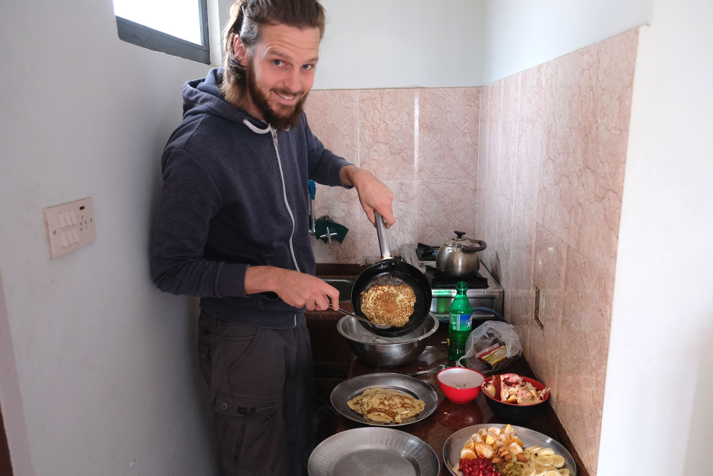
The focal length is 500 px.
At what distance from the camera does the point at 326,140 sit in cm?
245

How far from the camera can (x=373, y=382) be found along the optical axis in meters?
1.47

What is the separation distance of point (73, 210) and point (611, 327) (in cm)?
107

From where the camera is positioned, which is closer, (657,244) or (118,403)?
(657,244)

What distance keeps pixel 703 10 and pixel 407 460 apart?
1025 mm

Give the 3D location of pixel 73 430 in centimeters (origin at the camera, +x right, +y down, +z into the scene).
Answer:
(-58, 40, 102)

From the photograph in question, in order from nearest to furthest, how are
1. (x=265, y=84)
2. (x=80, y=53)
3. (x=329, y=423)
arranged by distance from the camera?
(x=80, y=53)
(x=265, y=84)
(x=329, y=423)

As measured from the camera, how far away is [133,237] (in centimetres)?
129

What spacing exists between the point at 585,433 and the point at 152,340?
111 cm

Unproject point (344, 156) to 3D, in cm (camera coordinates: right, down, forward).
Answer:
(-6, -40, 245)

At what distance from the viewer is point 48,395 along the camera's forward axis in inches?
37.3

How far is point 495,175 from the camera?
1.96 m

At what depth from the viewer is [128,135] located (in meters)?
1.27

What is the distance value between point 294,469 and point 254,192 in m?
0.96

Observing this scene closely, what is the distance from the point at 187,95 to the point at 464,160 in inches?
56.6

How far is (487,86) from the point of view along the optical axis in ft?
7.18

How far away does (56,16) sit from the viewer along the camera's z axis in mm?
981

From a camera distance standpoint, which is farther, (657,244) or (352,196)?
(352,196)

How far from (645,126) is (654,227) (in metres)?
0.17

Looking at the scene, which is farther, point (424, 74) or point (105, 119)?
point (424, 74)

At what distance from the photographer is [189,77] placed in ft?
5.68

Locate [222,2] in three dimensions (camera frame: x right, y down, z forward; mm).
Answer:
(-593, -1045, 2207)

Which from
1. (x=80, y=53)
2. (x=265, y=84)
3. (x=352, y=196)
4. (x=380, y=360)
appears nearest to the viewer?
(x=80, y=53)
